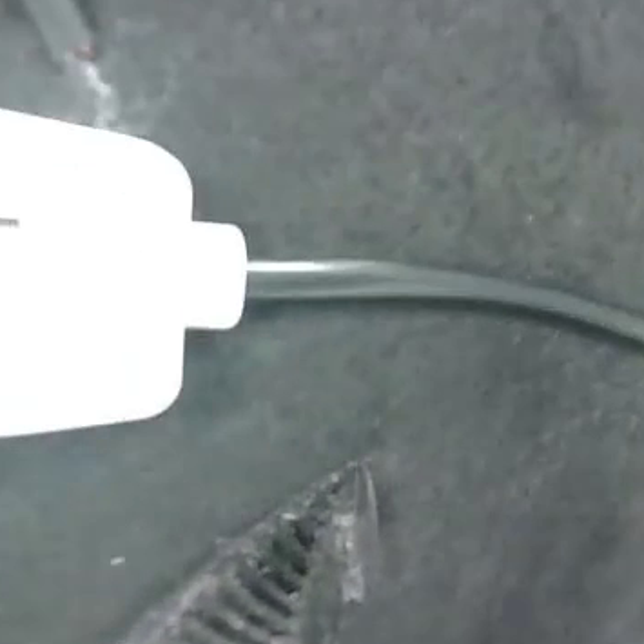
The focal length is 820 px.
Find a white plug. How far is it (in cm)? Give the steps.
Location: (42, 269)
Edge pixels: (55, 122), (55, 429)
Size in pixels = 429 − 122 = 307 px
True size ≈ 3.6 cm
Distance = focal length × true size / size in pixels = 820 × 3.6 / 307 = 9.6 cm
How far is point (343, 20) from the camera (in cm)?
10.4
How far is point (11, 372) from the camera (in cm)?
9.6
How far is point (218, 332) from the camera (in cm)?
11.0
